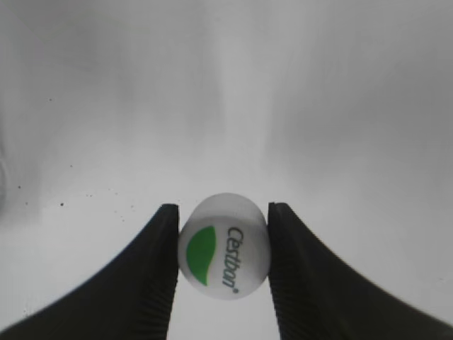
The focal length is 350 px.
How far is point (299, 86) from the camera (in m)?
0.15
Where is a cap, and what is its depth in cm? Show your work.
Position in the image: (224, 256)
Opposite edges: (224, 193), (224, 299)
Size in pixels = 299 - 193 = 106 px
Actual size ≈ 3.3 cm
Distance = focal length × actual size / size in pixels = 350 × 3.3 / 106 = 10.9 cm
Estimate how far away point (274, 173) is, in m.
0.16
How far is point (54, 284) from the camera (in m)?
0.19
